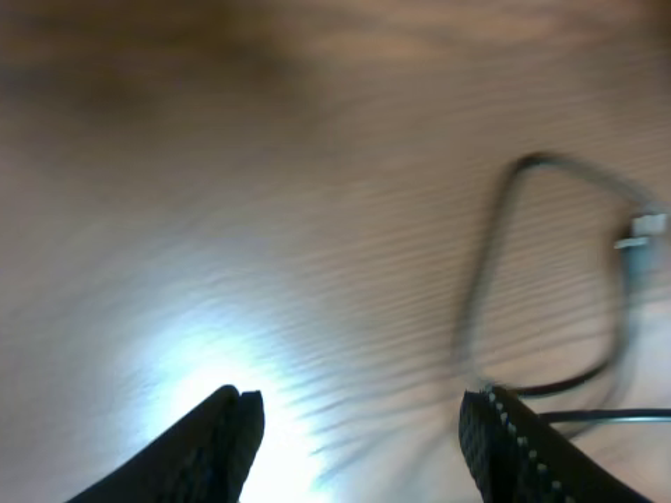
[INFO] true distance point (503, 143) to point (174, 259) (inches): 6.6
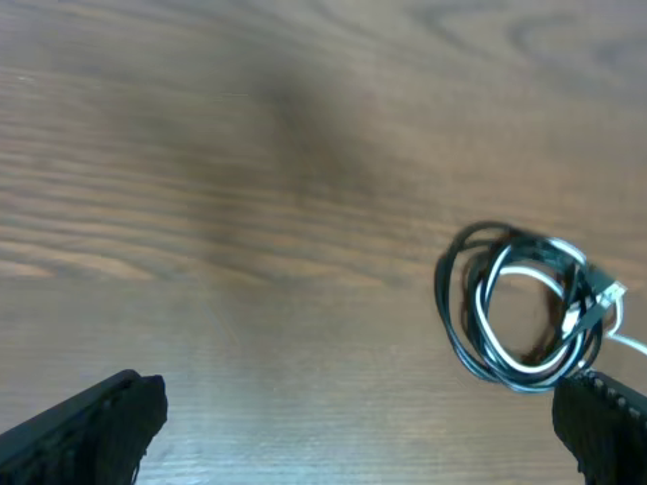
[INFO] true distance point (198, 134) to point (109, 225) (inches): 3.5
